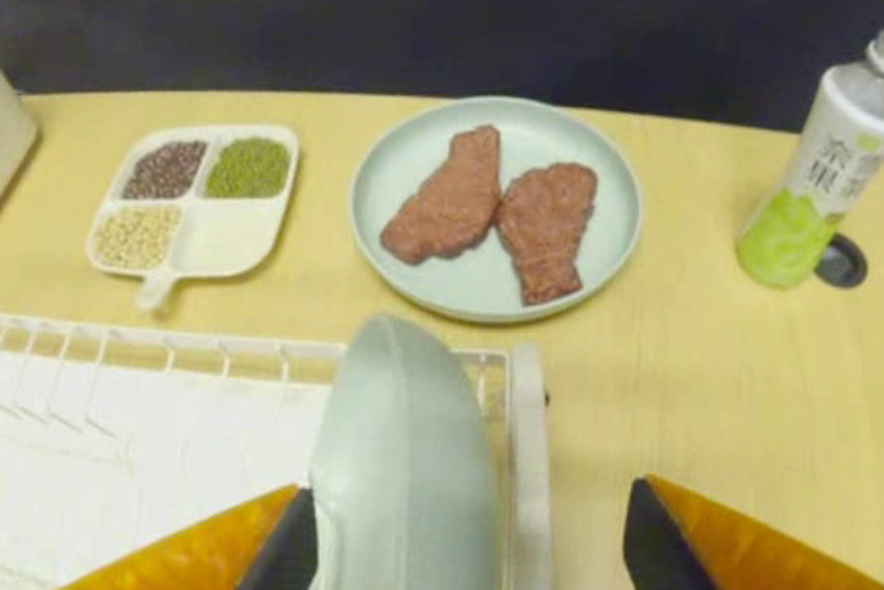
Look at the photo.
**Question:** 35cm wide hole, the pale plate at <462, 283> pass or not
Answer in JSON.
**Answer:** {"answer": true}

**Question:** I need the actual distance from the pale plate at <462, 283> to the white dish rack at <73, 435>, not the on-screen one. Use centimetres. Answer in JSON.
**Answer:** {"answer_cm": 29.2}

